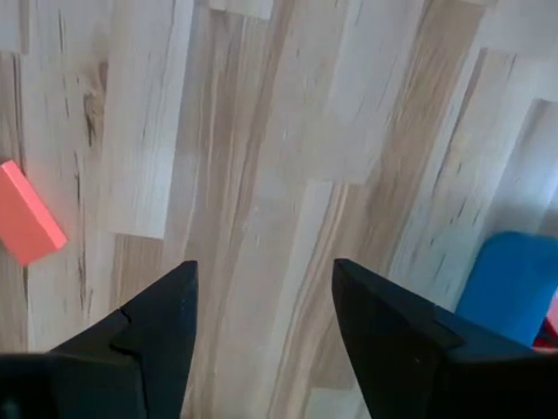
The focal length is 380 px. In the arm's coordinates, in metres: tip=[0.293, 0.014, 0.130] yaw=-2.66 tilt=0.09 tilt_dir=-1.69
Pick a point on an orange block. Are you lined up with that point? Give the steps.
Orange block: at (0, 192)
Going straight down, the gripper lands at: (239, 177)
Error right in the image ≈ -0.142 m
Error up in the image ≈ -0.005 m
Image right, in the arm's axes = (cos(yaw), sin(yaw)) = (cos(-2.66), sin(-2.66)) = (-0.886, -0.463)
Image up, in the arm's axes = (-sin(yaw), cos(yaw)) = (0.463, -0.886)
Move = error right × image right + error up × image up = -0.142 × (-0.886, -0.463) + (-0.005) × (0.463, -0.886) = (0.123, 0.070) m
Goal = tip + move = (0.293, 0.014) + (0.123, 0.070) = (0.416, 0.084) m
Length of the move = √(0.123² + 0.070²) = 0.142 m
Lined up (within 0.02 m)? 0.142 ≥ 0.02, so no
